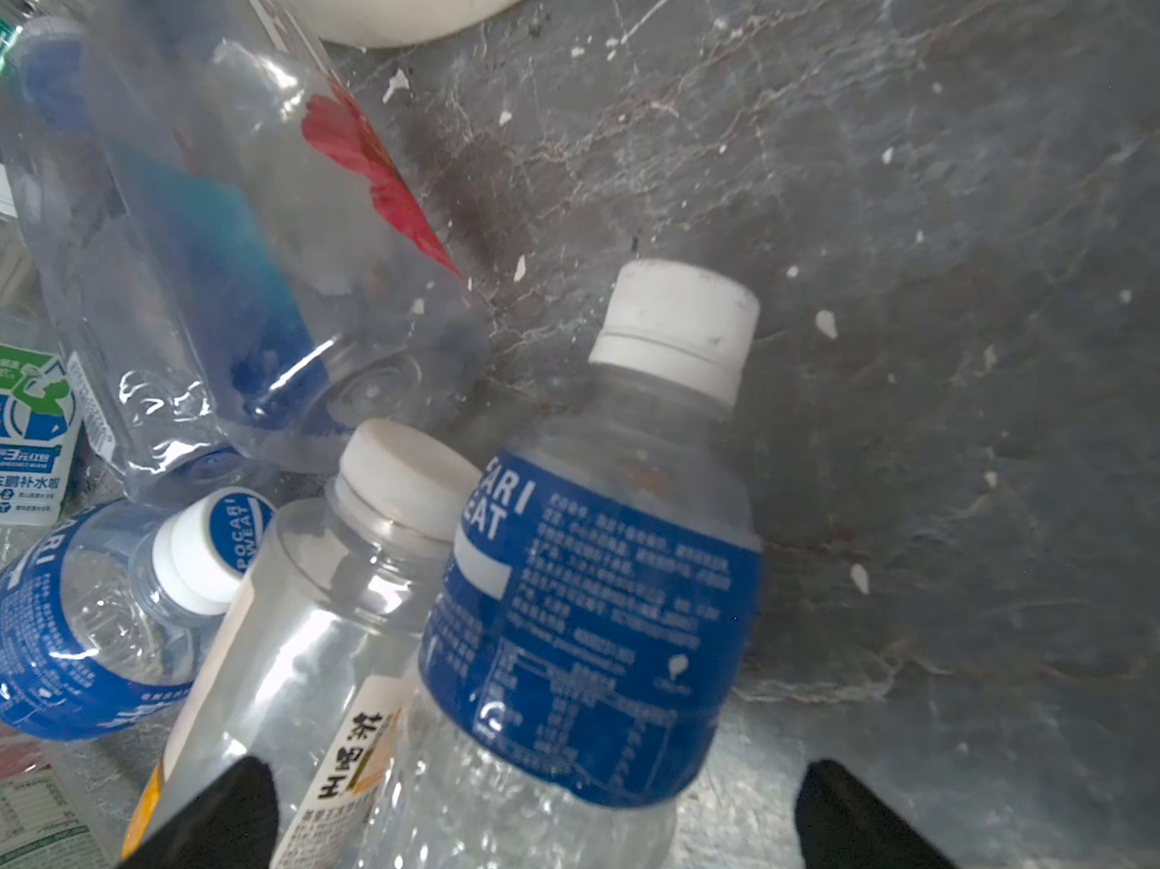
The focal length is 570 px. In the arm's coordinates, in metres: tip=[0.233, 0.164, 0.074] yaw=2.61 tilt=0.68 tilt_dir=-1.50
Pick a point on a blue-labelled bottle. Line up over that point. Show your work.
Blue-labelled bottle: pixel (599, 620)
Where the gripper would land: (538, 775)
Gap right in the image: about 0.012 m
Gap up in the image: about 0.025 m
Image right, in the arm's axes = (cos(yaw), sin(yaw)) = (cos(2.61), sin(2.61)) = (-0.862, 0.507)
Image up, in the arm's axes = (-sin(yaw), cos(yaw)) = (-0.507, -0.862)
Move = gap right * image right + gap up * image up = 0.012 * (-0.862, 0.507) + 0.025 * (-0.507, -0.862) = (-0.023, -0.015) m
Target = tip + move = (0.233, 0.164) + (-0.023, -0.015) = (0.210, 0.149) m
Length of the move = sqrt((-0.023)^2 + (-0.015)^2) = 0.027 m
Lined up already (within 0.02 m)? 0.027 >= 0.02, so no
